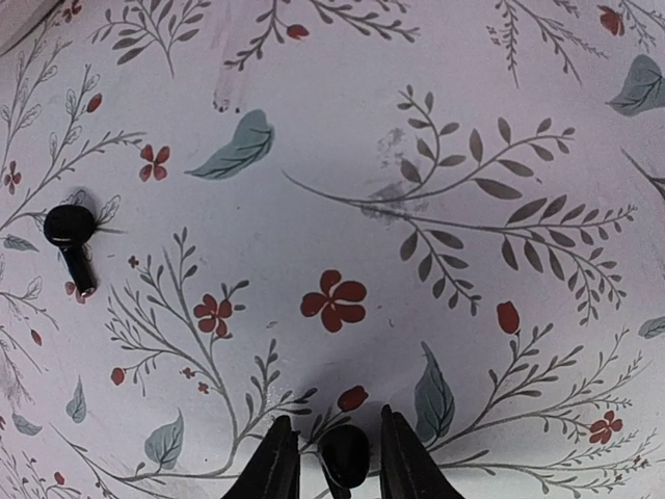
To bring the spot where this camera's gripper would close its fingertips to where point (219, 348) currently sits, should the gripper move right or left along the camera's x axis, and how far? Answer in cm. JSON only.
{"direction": "left", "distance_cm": 3.5}

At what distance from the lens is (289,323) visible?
0.312 feet

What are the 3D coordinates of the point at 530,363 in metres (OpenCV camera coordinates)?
(0.057, 0.033, 0.088)

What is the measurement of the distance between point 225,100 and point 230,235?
0.039 m

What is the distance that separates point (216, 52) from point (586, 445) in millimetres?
175

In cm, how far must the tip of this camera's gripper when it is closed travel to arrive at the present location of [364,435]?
0.8

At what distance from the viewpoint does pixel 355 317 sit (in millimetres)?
93

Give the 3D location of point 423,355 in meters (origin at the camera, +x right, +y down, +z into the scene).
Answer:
(0.024, 0.029, 0.091)

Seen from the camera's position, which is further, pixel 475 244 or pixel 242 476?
pixel 475 244

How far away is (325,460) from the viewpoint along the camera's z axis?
0.092 meters

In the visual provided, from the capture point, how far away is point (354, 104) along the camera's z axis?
0.088 metres

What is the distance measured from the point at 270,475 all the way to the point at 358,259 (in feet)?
0.185

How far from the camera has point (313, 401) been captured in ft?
0.315

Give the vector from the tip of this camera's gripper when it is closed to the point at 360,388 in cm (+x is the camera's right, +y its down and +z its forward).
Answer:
(0.6, -1.3, 0.1)

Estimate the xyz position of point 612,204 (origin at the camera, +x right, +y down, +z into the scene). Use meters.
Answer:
(0.082, -0.013, 0.081)

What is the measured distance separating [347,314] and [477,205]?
45 mm

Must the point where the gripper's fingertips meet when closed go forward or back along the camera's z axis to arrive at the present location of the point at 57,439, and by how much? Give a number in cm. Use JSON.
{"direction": "forward", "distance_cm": 2.1}

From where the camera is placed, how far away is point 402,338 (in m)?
0.092

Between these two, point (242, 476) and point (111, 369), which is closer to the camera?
point (242, 476)

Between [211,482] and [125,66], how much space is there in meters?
0.150

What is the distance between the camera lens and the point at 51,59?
0.328ft

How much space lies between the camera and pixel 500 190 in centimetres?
8.6

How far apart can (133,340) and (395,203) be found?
0.093 m

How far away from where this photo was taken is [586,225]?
0.272ft
